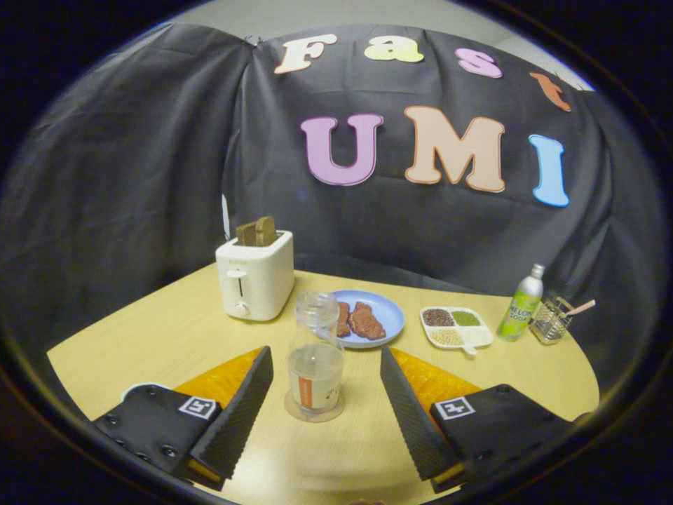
**Am I right that pixel [248, 170] is closer to the camera than pixel [263, 254], or not?**
Nope.

**From where this photo was taken, how far away is pixel [144, 312]?**
Around 404mm.

**How far does the camera sit from pixel [329, 261]?**
Around 907mm.

**Okay, pixel [409, 123] versus pixel [322, 189]: which one's closer to the camera?**
Pixel [409, 123].

**Give me the depth of pixel [237, 116].**
Around 792mm.

